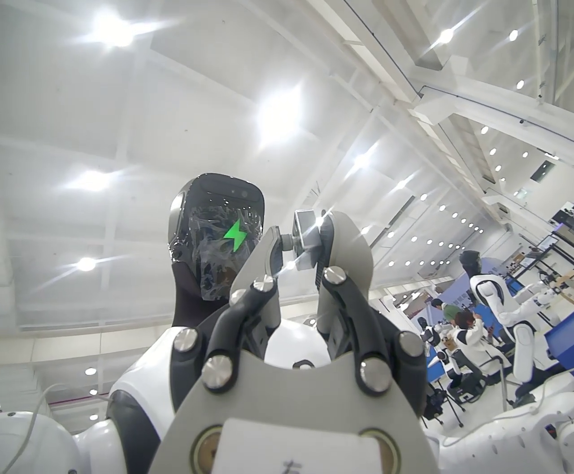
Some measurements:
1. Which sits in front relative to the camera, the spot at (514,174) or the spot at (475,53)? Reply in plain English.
Depth-wise, of the spot at (514,174) and the spot at (475,53), the nearer is the spot at (475,53).
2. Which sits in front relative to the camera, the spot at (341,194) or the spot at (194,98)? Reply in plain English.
Depth-wise, of the spot at (341,194) and the spot at (194,98), the nearer is the spot at (194,98).
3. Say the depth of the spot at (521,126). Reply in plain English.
The distance from the camera to the spot at (521,126) is 3.48 metres.
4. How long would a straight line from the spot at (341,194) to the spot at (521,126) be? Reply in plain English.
The segment joining the spot at (341,194) and the spot at (521,126) has a length of 3.33 metres.
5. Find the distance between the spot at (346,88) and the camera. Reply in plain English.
The spot at (346,88) is at a depth of 3.50 metres.
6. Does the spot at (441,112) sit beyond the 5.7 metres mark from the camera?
No
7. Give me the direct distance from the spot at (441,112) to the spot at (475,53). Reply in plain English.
The vector from the spot at (441,112) to the spot at (475,53) has a length of 1.31 metres.
